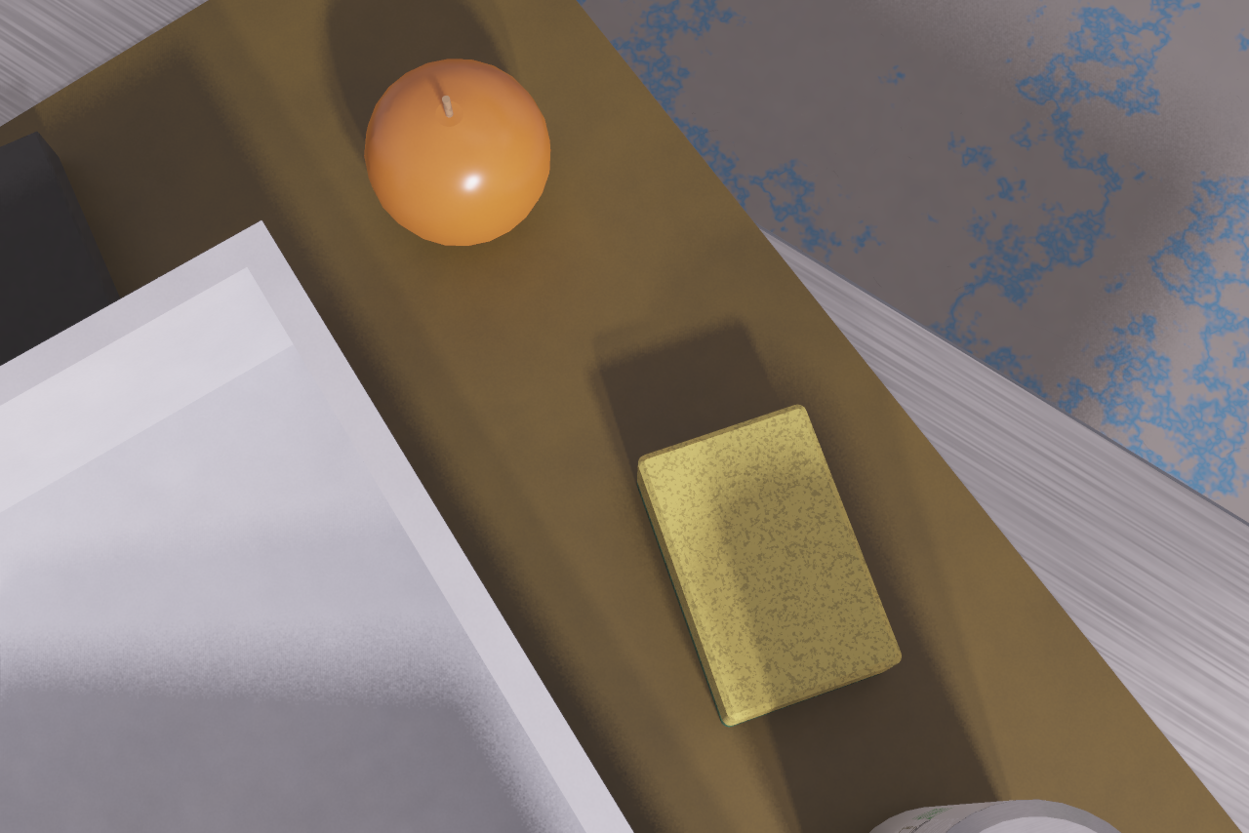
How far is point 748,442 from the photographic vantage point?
18.83 inches

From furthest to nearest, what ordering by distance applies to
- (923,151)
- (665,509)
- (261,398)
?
(923,151), (261,398), (665,509)

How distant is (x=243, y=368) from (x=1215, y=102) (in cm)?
102.6

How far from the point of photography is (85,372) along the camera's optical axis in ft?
1.469

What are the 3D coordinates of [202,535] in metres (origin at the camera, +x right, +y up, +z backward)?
(-0.139, -0.039, -0.499)

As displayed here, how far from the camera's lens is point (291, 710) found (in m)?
0.484

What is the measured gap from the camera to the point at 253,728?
1.584ft

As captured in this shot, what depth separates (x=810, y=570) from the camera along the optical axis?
468mm

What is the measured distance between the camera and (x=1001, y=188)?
49.56 inches

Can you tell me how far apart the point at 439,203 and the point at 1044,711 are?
25.5cm

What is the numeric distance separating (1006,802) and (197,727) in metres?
0.257

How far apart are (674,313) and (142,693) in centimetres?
21.6

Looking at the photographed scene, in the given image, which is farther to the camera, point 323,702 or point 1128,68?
point 1128,68

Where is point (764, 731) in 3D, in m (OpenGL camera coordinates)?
(0.045, -0.101, -0.487)

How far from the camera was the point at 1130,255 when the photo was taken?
124.4cm

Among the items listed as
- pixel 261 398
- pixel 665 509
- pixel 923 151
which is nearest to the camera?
pixel 665 509

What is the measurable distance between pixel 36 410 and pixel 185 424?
6.4 cm

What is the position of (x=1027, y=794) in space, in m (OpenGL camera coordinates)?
(0.128, -0.121, -0.482)

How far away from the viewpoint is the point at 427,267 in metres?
0.528

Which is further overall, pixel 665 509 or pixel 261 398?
pixel 261 398

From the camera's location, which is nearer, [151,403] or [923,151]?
[151,403]

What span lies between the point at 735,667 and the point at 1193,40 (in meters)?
1.033

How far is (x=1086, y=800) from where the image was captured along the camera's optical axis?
48.2cm
